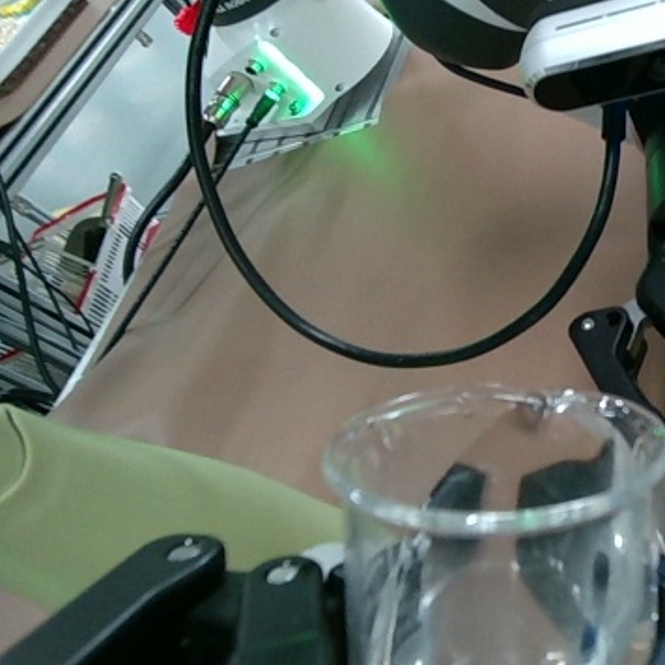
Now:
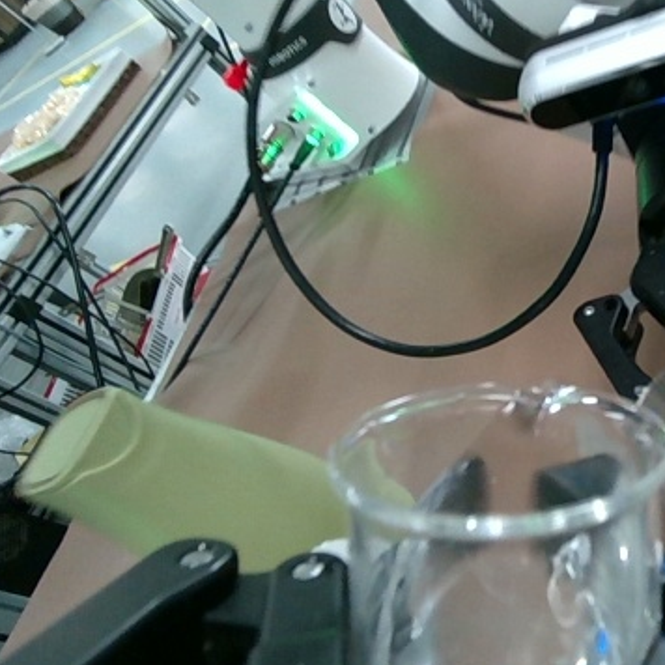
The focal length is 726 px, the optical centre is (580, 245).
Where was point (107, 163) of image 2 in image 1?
[48, 103]
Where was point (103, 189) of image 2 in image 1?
[43, 130]
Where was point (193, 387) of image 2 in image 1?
[129, 362]
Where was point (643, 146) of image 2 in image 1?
[657, 134]
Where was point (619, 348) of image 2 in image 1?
[621, 370]
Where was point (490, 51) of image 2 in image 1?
[481, 10]
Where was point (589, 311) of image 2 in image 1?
[587, 324]
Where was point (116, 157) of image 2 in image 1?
[58, 98]
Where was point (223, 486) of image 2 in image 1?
[143, 522]
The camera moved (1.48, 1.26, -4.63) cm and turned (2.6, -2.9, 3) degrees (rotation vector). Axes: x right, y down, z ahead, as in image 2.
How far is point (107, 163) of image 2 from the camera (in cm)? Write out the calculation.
Match in image 1: (48, 103)
Lens distortion: too large to triangulate
Depth ≈ 133.3 cm
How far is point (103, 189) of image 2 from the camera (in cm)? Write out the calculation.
Match in image 1: (43, 130)
Lens distortion: too large to triangulate
Depth ≈ 131.4 cm
